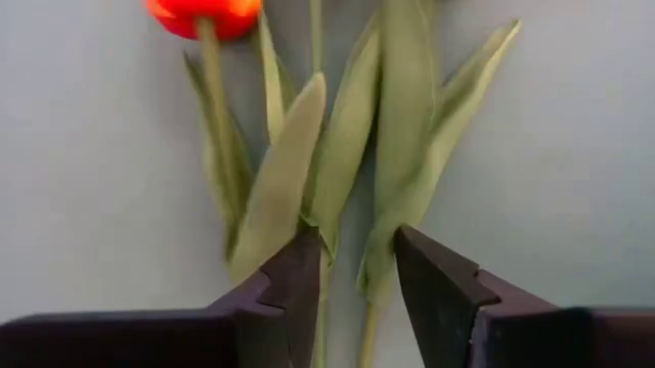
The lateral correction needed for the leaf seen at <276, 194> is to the left.
